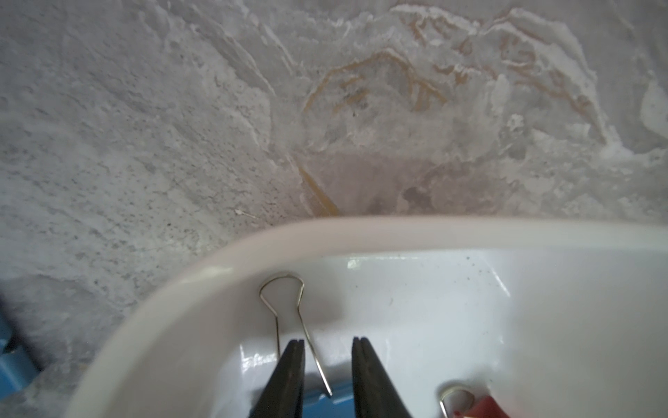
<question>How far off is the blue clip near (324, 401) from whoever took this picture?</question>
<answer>Somewhere near 10.5 centimetres.</answer>
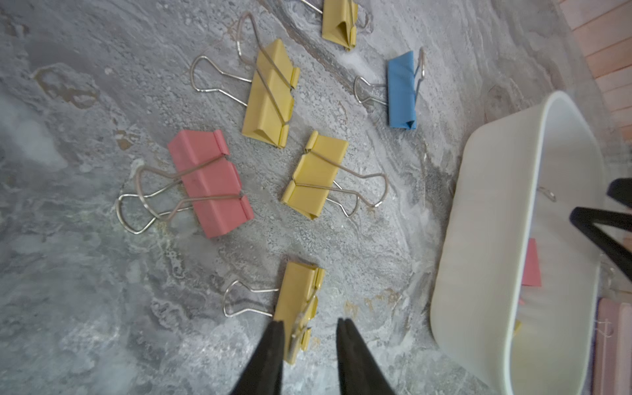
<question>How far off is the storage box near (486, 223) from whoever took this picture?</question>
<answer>Somewhere near 17.8 centimetres.</answer>
